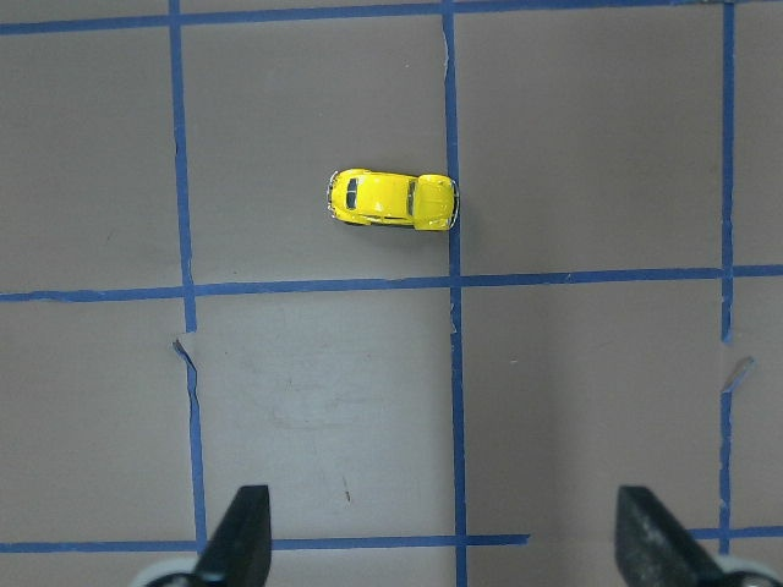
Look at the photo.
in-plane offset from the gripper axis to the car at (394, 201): Left: 1.3 cm, then up: 10.2 cm
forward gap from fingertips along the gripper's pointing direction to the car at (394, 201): 31.7 cm
